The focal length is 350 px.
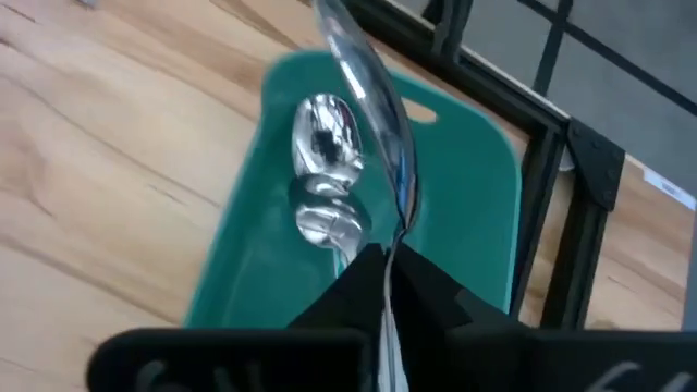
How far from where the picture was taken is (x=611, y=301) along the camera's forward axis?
27.9 centimetres

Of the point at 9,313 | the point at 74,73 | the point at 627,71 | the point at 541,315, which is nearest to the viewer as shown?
the point at 9,313

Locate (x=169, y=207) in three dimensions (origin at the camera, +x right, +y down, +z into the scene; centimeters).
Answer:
(-11.1, 0.6, 21.2)

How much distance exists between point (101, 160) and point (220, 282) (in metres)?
0.103

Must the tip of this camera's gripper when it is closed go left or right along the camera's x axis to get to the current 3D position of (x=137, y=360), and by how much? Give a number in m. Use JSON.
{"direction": "left", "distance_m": 0.032}

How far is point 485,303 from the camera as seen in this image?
6.9 centimetres

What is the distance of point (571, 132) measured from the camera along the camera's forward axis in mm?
283

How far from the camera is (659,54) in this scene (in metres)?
1.679

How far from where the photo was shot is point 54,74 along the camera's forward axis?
8.32 inches

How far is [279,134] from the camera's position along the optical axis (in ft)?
0.664

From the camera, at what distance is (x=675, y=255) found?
1.016ft

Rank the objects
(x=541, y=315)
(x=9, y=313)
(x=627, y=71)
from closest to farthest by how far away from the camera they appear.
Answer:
1. (x=9, y=313)
2. (x=541, y=315)
3. (x=627, y=71)

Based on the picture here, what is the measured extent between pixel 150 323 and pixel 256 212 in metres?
0.084

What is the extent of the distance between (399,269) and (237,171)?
168mm

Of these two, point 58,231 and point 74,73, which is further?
point 74,73

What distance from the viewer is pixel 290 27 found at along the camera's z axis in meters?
0.261

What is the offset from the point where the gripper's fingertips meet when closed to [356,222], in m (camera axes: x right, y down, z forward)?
(-0.009, -0.005, 0.081)

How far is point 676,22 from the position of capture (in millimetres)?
1770

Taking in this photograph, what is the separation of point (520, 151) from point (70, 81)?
320 millimetres

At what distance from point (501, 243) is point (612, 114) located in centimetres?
172.0

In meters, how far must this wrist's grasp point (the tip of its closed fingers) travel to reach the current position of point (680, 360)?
0.078

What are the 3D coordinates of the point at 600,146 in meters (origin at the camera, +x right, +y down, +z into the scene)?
(0.203, -0.042, 0.289)

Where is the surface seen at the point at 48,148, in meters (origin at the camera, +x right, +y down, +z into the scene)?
(-0.176, -0.028, 0.202)

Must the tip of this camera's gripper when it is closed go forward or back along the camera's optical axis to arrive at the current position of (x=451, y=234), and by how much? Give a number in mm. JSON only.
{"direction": "forward", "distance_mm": 95}

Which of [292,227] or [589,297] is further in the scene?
[589,297]

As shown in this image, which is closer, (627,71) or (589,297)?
(589,297)

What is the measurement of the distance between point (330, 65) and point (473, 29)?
144.7 cm
